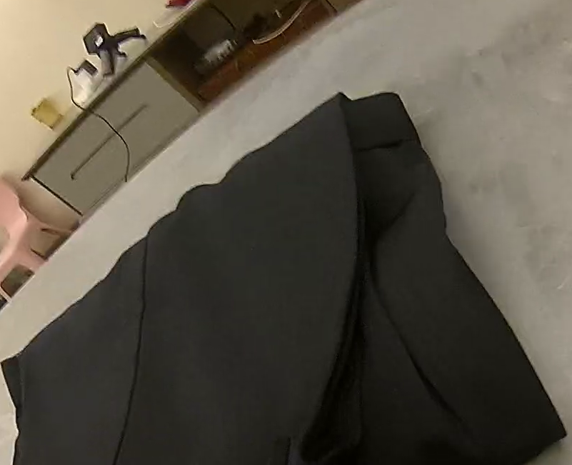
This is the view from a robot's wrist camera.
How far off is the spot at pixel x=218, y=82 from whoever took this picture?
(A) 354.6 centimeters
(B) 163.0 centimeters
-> B
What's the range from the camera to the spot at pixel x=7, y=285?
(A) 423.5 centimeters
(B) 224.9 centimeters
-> B
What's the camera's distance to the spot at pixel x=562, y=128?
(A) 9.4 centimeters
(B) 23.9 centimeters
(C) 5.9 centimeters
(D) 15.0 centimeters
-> B
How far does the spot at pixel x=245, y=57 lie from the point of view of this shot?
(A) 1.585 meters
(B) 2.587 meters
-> A
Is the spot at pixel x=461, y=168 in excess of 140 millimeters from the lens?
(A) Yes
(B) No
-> A
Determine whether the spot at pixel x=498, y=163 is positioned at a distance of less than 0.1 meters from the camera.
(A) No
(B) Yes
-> A
